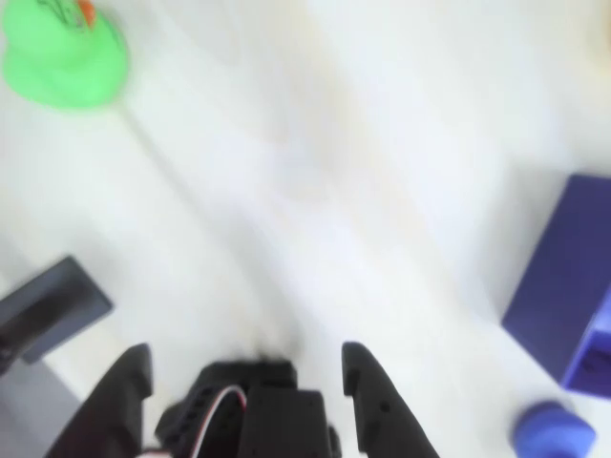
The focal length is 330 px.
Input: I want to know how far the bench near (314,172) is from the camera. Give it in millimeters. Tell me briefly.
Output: Roughly 264 mm.
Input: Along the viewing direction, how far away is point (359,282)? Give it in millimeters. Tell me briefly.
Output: Somewhere near 273 mm.
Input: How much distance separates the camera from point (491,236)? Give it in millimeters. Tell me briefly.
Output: Depth: 275 mm.
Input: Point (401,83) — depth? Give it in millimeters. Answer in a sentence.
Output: I'd say 259 mm.
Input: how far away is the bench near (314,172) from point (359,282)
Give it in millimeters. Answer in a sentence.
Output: It's about 98 mm.
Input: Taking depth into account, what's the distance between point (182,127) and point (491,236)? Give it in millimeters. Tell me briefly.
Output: roughly 264 mm
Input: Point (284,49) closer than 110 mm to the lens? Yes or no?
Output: No
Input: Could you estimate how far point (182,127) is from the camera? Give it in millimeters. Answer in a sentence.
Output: The depth is 256 mm.
